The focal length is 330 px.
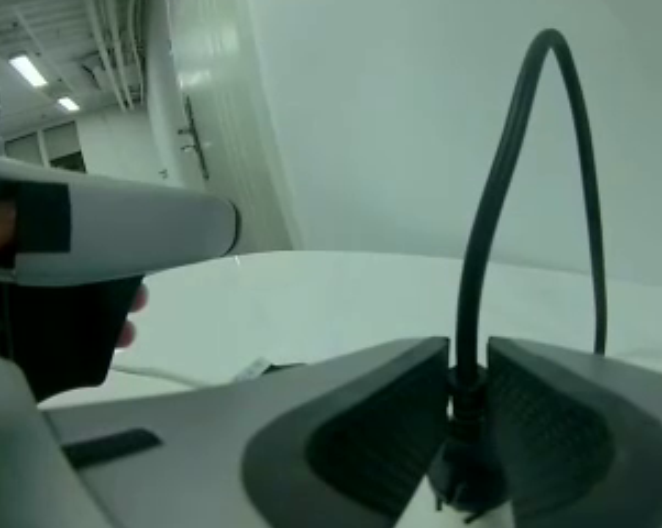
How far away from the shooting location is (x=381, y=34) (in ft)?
0.863

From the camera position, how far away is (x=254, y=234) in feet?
3.071

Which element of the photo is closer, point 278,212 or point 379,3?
point 379,3

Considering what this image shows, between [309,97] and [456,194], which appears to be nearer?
[456,194]

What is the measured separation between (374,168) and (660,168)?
0.925 feet

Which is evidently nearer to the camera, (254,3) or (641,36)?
(641,36)

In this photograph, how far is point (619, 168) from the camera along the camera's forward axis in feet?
0.467

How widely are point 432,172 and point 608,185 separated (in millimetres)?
160

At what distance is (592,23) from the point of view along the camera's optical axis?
0.113 metres

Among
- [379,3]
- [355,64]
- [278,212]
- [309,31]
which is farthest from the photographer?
[278,212]

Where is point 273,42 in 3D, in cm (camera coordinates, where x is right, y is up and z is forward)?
(-10.8, 31.6, 45.0)

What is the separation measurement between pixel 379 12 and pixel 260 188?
519mm

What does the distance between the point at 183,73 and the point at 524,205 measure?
1.254 m

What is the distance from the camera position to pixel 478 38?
18.3 centimetres

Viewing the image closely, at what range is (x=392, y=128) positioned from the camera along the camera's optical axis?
0.306 m

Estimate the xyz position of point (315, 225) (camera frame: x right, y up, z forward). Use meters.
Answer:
(-0.026, 0.061, 0.562)

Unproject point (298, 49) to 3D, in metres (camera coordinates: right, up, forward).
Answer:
(-0.062, 0.274, 0.399)

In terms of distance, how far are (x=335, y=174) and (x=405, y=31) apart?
22.4 centimetres

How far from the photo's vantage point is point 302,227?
2.018 feet

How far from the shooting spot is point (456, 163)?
0.256 metres

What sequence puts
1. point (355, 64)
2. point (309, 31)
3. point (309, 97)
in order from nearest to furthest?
1. point (355, 64)
2. point (309, 31)
3. point (309, 97)

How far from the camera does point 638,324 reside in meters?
0.154

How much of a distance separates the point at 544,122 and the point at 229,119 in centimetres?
74.0
